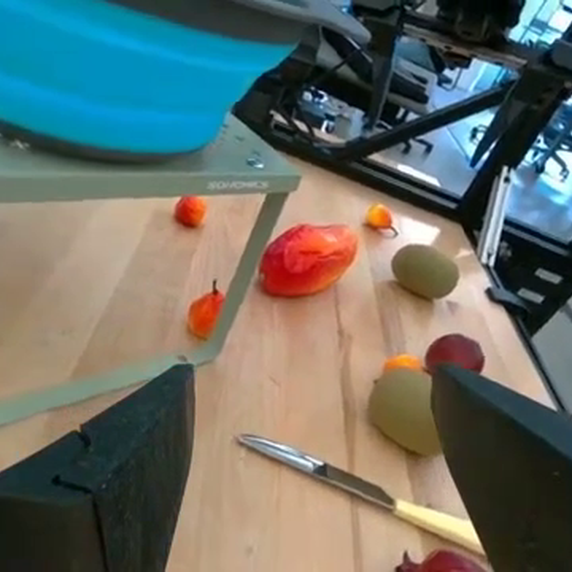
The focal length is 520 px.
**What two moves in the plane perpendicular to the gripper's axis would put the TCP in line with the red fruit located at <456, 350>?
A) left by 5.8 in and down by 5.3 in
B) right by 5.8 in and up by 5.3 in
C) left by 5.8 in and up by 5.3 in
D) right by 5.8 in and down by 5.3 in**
D)

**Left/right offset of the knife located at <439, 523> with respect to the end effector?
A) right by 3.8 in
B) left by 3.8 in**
A)

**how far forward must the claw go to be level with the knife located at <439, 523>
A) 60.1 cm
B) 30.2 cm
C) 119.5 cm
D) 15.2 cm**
D)

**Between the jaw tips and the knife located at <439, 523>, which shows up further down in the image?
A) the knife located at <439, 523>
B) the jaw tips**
A)

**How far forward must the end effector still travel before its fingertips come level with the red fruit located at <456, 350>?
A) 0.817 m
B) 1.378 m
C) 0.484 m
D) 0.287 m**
D)

